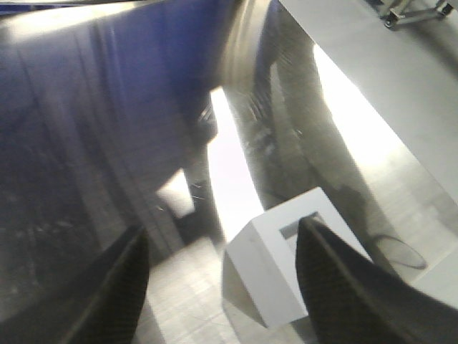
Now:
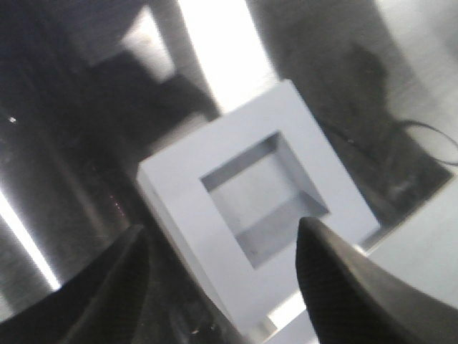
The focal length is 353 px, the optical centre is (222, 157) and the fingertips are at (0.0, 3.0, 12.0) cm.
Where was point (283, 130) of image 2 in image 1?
[319, 210]
